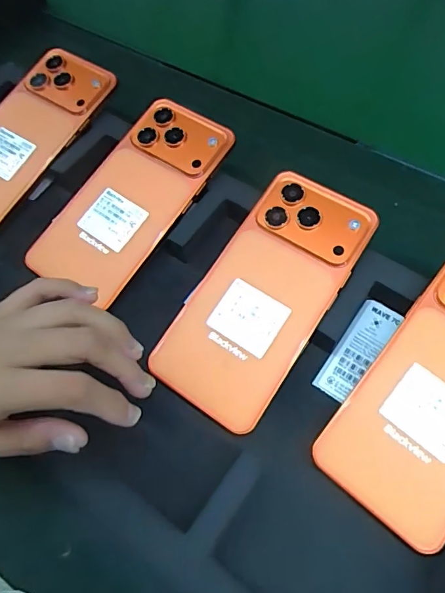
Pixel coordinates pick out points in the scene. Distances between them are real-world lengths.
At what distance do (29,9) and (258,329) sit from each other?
0.441 m

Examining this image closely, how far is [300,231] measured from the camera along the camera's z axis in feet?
0.920

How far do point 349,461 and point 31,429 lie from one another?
162 mm

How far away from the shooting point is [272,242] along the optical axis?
0.926ft

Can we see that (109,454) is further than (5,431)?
Yes

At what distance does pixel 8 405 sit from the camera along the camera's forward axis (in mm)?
186

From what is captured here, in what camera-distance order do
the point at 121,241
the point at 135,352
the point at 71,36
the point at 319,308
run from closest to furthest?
the point at 135,352
the point at 319,308
the point at 121,241
the point at 71,36

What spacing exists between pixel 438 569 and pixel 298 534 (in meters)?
0.067

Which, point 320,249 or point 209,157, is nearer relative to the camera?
point 320,249

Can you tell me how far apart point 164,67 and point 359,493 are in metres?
0.412

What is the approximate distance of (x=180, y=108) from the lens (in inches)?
12.92

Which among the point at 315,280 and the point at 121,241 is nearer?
the point at 315,280

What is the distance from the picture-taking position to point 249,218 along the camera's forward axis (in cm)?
28.9

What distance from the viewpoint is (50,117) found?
34.6cm

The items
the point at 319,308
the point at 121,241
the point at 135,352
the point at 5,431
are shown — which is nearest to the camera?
the point at 5,431

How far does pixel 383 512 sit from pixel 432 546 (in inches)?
1.00

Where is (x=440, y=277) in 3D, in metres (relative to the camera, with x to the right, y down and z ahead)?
(0.131, -0.012, 0.261)

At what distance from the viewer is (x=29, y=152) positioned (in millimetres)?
337

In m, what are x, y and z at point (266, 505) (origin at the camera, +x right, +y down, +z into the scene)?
(0.024, 0.110, 0.238)

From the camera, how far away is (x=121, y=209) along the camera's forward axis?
1.006 feet

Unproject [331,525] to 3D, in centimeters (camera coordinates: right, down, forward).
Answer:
(5.7, 11.8, 23.3)

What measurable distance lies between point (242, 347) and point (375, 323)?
0.296ft

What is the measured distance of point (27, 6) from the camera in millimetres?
454
